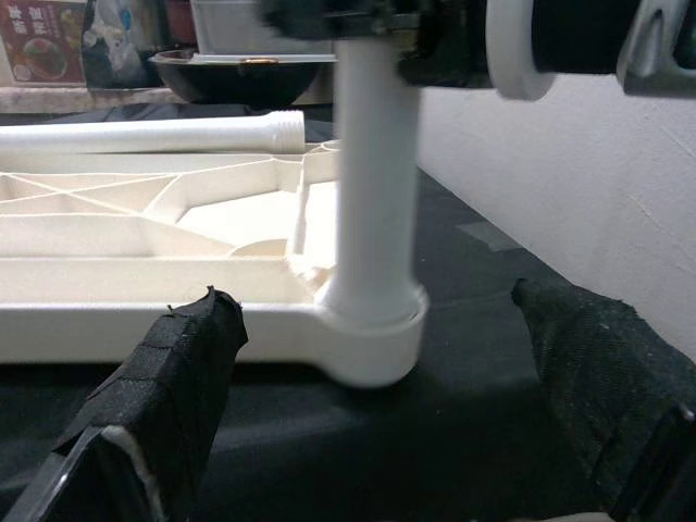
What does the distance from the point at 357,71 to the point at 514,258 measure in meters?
0.262

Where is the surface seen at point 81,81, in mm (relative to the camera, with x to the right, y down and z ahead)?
(-658, -435, 1059)

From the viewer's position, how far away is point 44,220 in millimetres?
274

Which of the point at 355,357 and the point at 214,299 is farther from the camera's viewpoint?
the point at 355,357

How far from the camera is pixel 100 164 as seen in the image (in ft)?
1.390

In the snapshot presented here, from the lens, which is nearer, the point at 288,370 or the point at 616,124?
the point at 288,370

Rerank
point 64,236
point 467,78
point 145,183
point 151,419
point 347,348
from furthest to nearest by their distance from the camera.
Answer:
1. point 145,183
2. point 64,236
3. point 347,348
4. point 467,78
5. point 151,419

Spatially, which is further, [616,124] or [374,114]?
[616,124]

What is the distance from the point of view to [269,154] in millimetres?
459

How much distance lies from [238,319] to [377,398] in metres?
0.140

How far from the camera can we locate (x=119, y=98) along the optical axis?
3.530 ft

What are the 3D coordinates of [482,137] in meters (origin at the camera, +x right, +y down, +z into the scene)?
(0.136, -0.131, 0.469)

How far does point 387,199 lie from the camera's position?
177mm

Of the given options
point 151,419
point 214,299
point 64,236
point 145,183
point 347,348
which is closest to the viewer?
point 151,419

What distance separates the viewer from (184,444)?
7.2 centimetres

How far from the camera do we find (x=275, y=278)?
23.5cm

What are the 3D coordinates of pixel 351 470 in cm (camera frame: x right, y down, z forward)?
(-0.1, 9.4, 19.9)

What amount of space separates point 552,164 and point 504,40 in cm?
30.0

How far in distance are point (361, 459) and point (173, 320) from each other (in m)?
0.148

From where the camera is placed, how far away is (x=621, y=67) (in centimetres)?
10.8

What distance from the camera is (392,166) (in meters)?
0.170

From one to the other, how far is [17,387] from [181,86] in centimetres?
79.0

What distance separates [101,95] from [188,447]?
122.7cm
